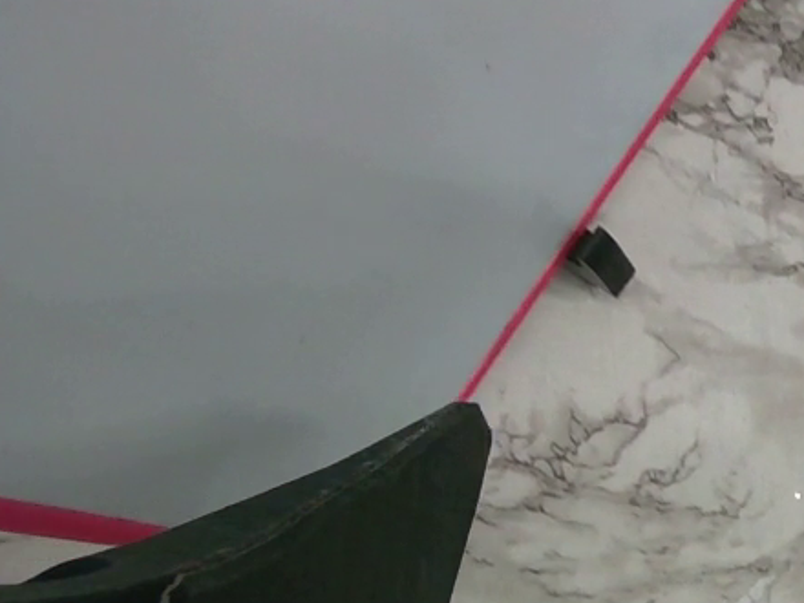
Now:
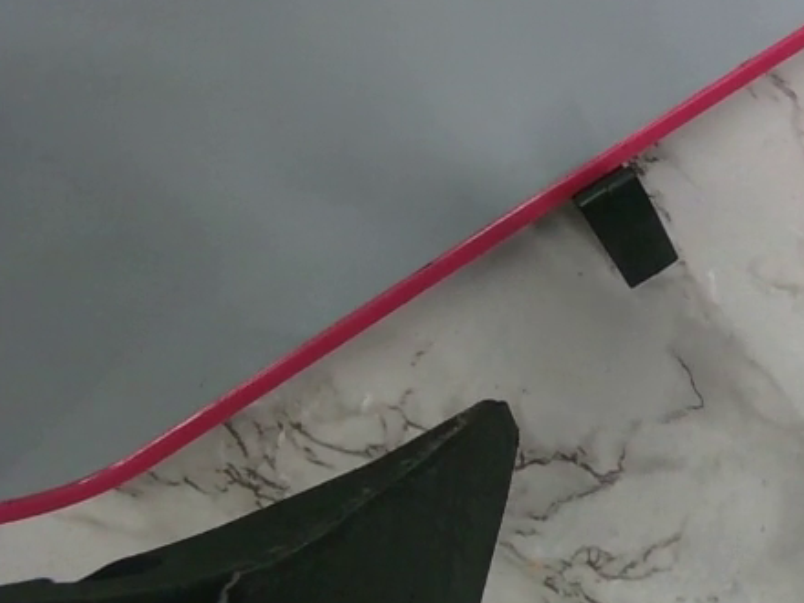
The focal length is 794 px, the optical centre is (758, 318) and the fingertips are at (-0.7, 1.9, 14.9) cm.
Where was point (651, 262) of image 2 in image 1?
[622, 278]
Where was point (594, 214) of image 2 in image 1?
[587, 261]
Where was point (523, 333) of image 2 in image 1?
[556, 355]
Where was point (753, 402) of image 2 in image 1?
[707, 344]
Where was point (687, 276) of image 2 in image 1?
[638, 282]
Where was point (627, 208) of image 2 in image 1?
[604, 250]
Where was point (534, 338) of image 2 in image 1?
[565, 355]
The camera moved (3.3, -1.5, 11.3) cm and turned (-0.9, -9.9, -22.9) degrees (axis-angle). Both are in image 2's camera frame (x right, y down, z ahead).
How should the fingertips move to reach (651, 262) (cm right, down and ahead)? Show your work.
Match in image 1: (622, 278)
Lens distortion: small
With the camera's turn undone = (622, 278) rotated by (0.9, 9.9, 22.9) degrees = (785, 244)
Disparity in x = 785 - 651 = 134 px
Pixels from centre = 785 - 758 = 27 px
Depth = (focal length * move right - pixels from centre * move ahead) / disparity = (794 * 3.3 - 27 * 11.3) / 134 = (2620.2 - 305.1) / 134 = 2315.1 / 134 = 17.3 cm
Right of the camera = (x - centre x) * depth / focal length = (651 - 758) * 17.3 / 794 = -2.3 cm
Down from the camera = (y - centre y) * depth / focal length = (262 - 318) * 17.3 / 794 = -1.2 cm
Offset = (right, down, depth) - fingertips = (-2.3, -1.2, 17.3) - (-0.7, 1.9, 14.9) = (-1.6, -3.1, 2.4) cm
Between the fingers? no
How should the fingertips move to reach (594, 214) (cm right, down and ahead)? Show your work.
Match in image 1: (587, 261)
Lens distortion: small
With the camera's turn undone = (587, 261) rotated by (0.9, 9.9, 22.9) degrees = (760, 216)
Disparity in x = 760 - 594 = 166 px
Pixels from centre = 760 - 758 = 2 px
Depth = (focal length * move right - pixels from centre * move ahead) / disparity = (794 * 3.3 - 2 * 11.3) / 166 = (2620.2 - 22.6) / 166 = 2597.6 / 166 = 15.6 cm
Right of the camera = (x - centre x) * depth / focal length = (594 - 758) * 15.6 / 794 = -3.2 cm
Down from the camera = (y - centre y) * depth / focal length = (214 - 318) * 15.6 / 794 = -2.0 cm
Offset = (right, down, depth) - fingertips = (-3.2, -2.0, 15.6) - (-0.7, 1.9, 14.9) = (-2.5, -3.9, 0.7) cm
Between the fingers? no
